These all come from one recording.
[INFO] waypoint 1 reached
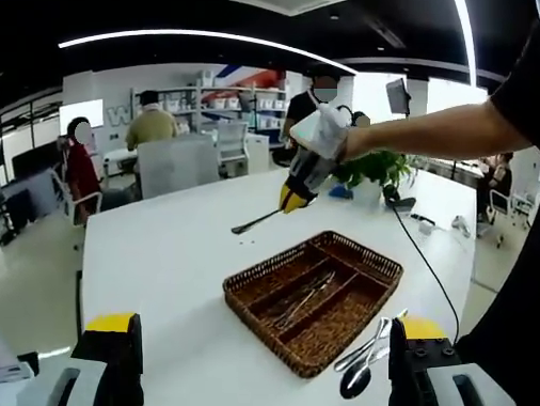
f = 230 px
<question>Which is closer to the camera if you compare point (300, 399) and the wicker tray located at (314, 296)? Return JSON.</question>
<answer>{"answer": "point (300, 399)"}</answer>
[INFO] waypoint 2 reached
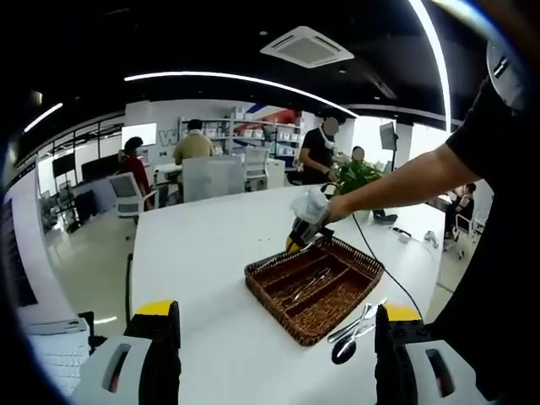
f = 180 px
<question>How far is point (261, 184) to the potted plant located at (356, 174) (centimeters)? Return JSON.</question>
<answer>{"answer_cm": 241}</answer>
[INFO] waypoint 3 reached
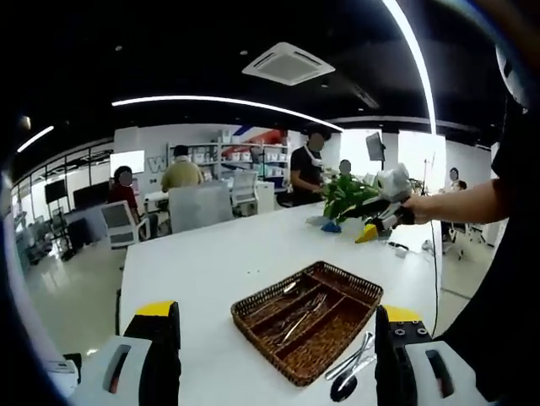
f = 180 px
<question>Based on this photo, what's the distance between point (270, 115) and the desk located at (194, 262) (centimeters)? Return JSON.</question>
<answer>{"answer_cm": 505}</answer>
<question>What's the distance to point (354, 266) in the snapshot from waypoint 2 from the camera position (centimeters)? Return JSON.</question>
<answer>{"answer_cm": 54}</answer>
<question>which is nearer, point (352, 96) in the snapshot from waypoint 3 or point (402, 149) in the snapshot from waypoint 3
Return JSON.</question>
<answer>{"answer": "point (352, 96) in the snapshot from waypoint 3"}</answer>
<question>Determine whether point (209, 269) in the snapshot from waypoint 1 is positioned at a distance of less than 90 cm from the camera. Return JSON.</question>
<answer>{"answer": true}</answer>
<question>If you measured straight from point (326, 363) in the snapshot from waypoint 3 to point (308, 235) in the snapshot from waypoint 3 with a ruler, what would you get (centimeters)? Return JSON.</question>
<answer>{"answer_cm": 71}</answer>
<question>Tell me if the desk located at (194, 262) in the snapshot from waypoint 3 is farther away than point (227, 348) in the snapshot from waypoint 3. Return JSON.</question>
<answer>{"answer": true}</answer>
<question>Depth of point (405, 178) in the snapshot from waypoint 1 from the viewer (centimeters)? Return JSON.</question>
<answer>{"answer_cm": 134}</answer>
